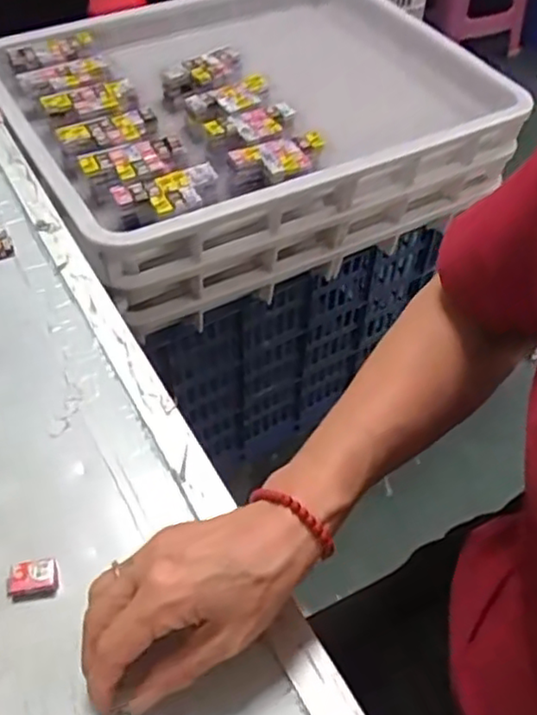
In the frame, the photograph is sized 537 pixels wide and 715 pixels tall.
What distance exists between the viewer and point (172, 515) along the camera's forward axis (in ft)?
1.366

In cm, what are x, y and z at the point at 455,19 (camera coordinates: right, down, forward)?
(62.0, -112.2, 216.3)

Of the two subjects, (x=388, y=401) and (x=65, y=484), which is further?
(x=65, y=484)

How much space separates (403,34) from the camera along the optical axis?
3.176ft

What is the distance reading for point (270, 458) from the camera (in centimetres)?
124.5

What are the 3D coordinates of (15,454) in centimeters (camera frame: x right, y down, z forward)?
(-16.9, 6.5, 43.7)

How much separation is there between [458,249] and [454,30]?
7.130 ft

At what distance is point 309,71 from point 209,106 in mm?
189

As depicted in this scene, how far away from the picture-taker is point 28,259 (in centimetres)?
55.6

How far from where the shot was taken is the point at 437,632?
0.457 metres

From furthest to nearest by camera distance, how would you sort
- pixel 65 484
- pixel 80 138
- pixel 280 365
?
pixel 280 365
pixel 80 138
pixel 65 484

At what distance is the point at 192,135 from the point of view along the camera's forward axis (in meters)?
0.839

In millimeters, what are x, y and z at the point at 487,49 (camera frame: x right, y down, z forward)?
(764, -1075, 2285)

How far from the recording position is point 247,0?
1151 mm

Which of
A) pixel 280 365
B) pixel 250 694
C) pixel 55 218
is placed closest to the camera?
pixel 250 694

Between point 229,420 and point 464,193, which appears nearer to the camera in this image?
point 464,193

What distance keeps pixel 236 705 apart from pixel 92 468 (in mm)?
168

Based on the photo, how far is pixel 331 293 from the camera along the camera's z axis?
1024 millimetres

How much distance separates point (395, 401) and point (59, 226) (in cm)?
36.5

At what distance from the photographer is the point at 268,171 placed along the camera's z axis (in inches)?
29.47

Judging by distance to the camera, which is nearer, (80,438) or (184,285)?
(80,438)

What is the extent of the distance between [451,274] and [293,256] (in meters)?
0.443

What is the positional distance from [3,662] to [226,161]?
57.9 centimetres
